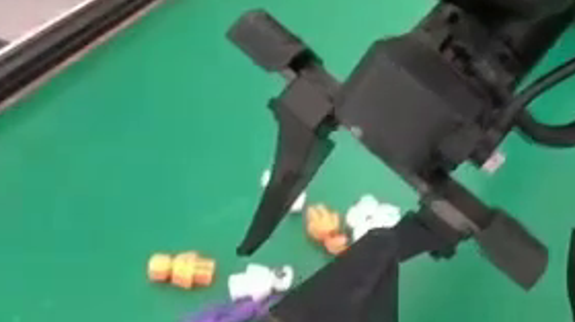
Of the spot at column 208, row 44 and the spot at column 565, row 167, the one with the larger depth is the spot at column 208, row 44.
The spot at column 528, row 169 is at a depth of 49.4 centimeters.
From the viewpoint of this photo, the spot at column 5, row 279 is 39.4 centimeters away.
